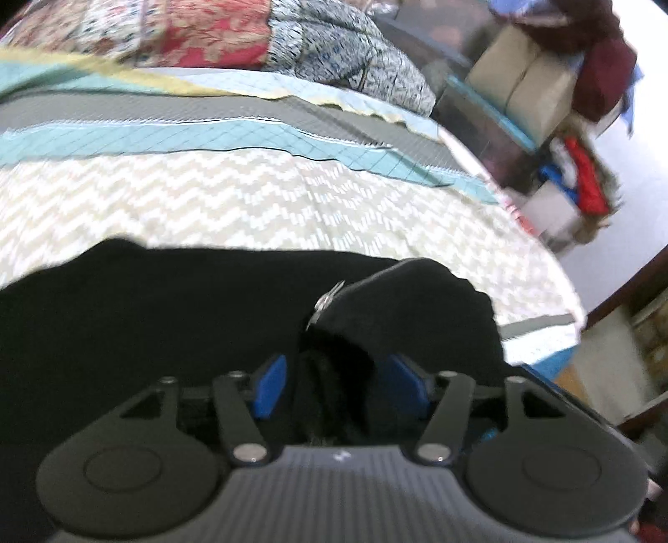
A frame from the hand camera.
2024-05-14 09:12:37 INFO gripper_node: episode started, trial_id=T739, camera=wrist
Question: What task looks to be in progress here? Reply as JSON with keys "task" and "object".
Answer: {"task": "handling or folding a garment on a bed", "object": "black zippered fabric item"}

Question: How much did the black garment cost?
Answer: Can't tell from a photo.

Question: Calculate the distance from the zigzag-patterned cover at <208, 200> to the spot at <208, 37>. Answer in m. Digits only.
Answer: 0.436

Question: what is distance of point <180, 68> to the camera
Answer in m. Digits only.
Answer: 0.377

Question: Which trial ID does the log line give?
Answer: T739

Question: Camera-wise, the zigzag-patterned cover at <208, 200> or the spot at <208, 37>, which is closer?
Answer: zigzag-patterned cover

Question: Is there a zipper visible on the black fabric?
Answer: Yes, a zipper with a metal pull shows on the black fabric.

